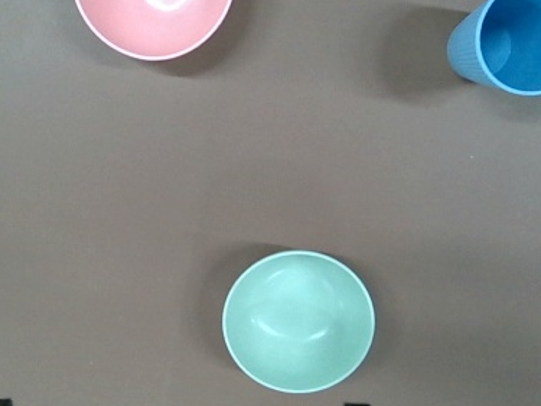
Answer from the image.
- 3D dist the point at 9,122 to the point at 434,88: 0.399 m.
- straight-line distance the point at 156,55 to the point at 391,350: 0.360 m.
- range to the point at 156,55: 0.470 m.
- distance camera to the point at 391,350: 0.565 m.
